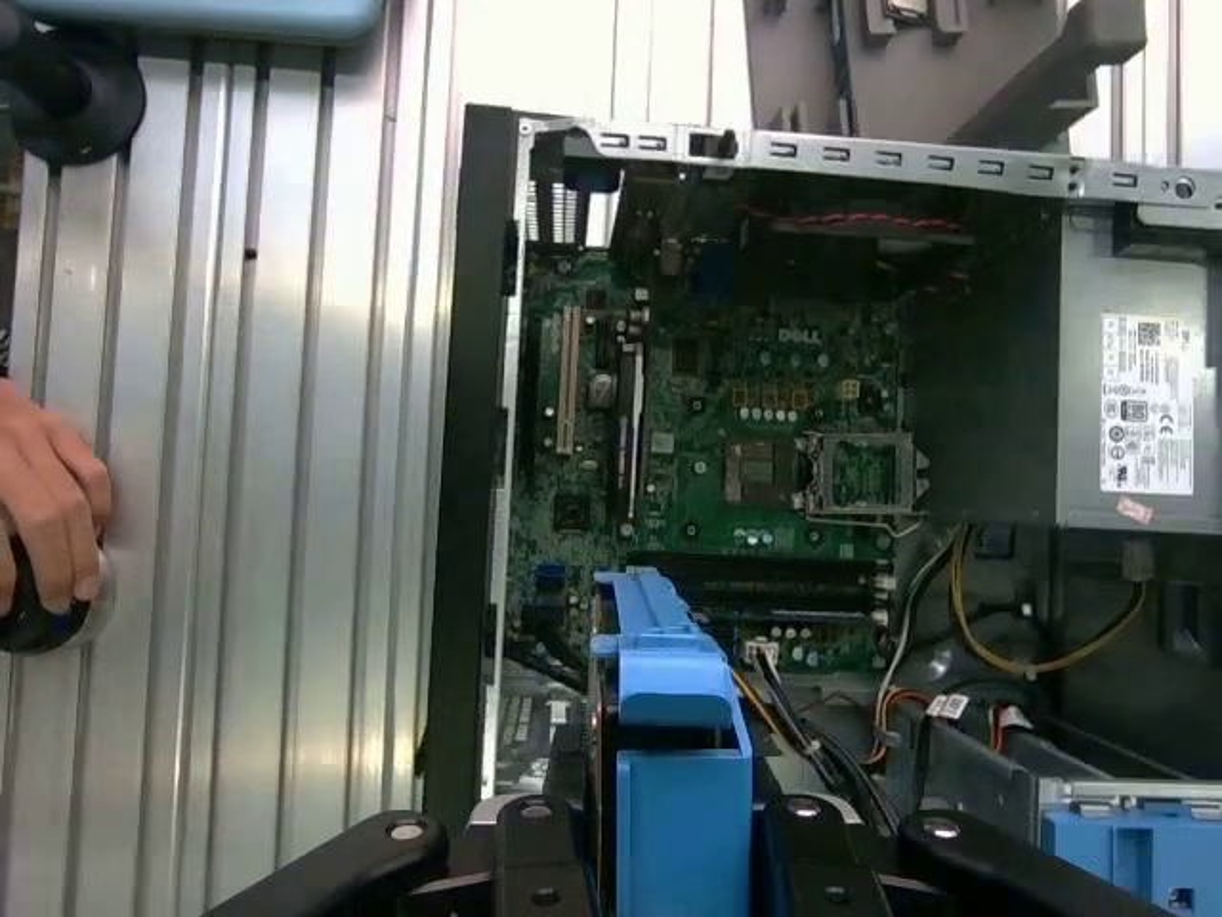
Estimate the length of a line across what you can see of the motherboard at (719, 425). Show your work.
True size ≈ 19.6 cm
Edge pixels: (704, 622), (730, 296)
Size in the image = √((730 - 704)² + (622 - 296)²) = 327 px
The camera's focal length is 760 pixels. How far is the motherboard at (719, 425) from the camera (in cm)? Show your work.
Depth = focal length · true size / size in the image = 760 · 19.6 / 327 = 45.6 cm
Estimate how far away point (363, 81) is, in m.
0.473
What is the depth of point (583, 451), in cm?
45.1
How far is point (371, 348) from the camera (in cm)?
46.5
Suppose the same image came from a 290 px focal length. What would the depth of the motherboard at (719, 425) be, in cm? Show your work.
Depth = focal length · true size / size in the image = 290 · 19.6 / 327 = 17.4 cm
